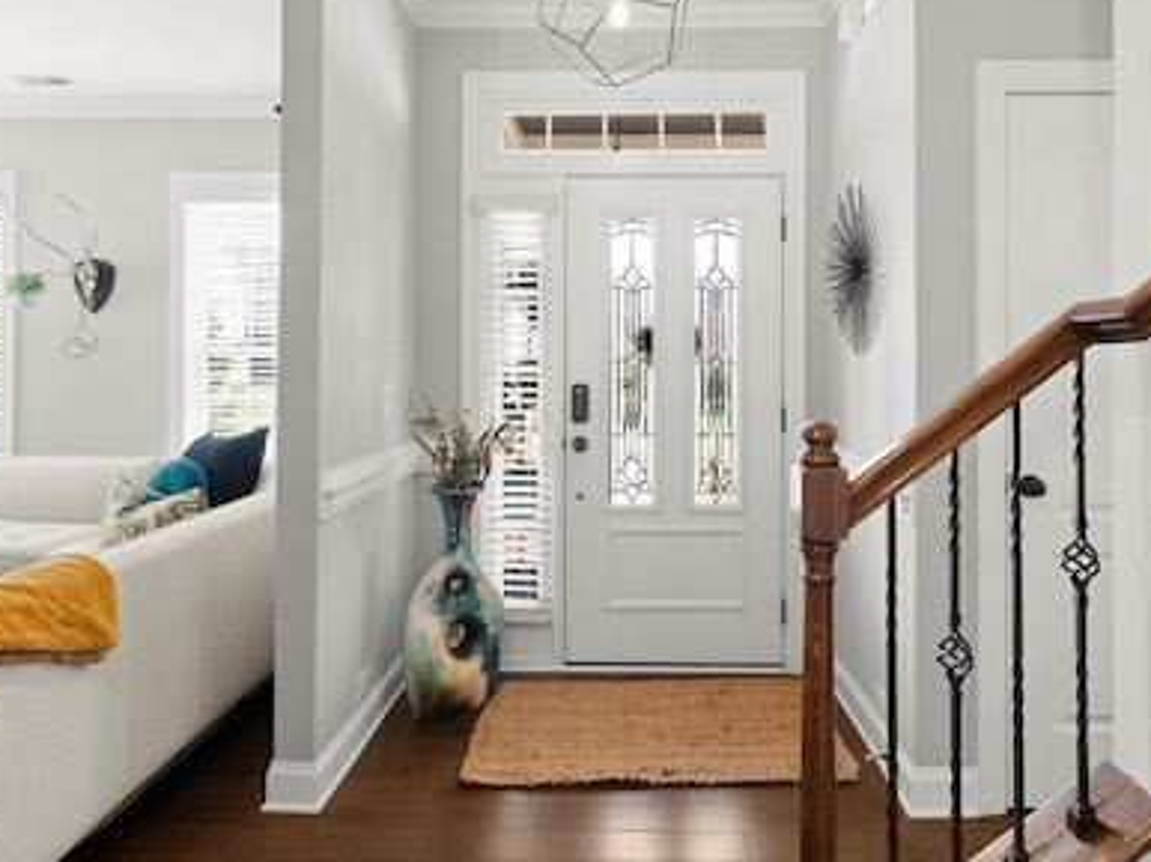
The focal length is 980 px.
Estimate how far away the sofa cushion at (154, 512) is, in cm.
364.8
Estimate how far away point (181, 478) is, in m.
4.14
